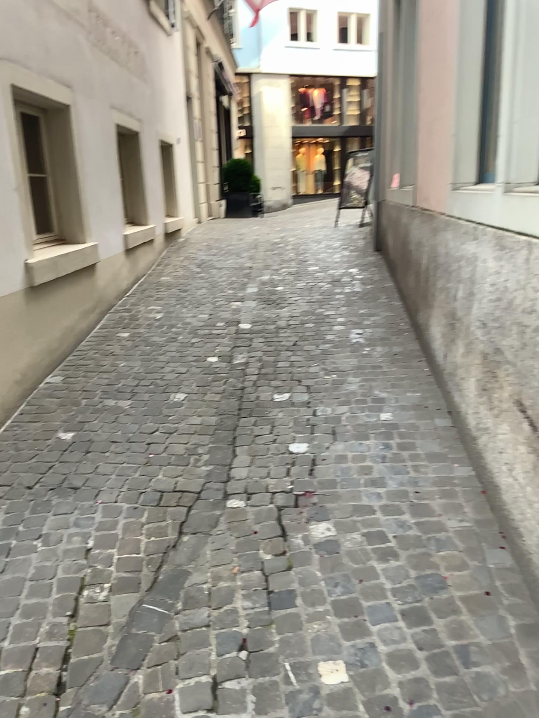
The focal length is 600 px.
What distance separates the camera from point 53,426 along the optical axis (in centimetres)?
334

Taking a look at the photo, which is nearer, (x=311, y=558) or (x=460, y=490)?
(x=311, y=558)

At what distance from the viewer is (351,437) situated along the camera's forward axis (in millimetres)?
3100

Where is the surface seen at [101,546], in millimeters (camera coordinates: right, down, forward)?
(-664, 779, 2373)

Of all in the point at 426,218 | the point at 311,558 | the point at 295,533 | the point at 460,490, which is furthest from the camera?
the point at 426,218

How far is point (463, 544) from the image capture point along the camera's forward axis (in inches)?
88.2

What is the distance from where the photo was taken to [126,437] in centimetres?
322

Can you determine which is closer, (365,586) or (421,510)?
(365,586)

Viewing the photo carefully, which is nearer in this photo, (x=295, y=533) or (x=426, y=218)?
(x=295, y=533)

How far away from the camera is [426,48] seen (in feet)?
12.7

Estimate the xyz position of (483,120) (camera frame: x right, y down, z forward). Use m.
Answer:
(1.16, -1.25, 3.23)

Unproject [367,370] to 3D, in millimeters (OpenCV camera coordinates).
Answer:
(655, 126, 3934)

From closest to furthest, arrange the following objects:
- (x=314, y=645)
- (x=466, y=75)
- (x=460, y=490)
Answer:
1. (x=314, y=645)
2. (x=460, y=490)
3. (x=466, y=75)

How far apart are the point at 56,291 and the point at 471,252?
2911 mm

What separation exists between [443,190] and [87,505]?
269 cm

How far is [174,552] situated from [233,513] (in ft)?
1.06

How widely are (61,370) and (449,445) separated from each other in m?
2.65

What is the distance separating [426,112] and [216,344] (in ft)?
7.24

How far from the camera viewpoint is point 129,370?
4.15m

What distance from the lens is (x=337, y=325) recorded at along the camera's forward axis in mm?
4879

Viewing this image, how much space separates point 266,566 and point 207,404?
1.51 m

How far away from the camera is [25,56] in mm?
4074

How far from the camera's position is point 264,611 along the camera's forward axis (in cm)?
201
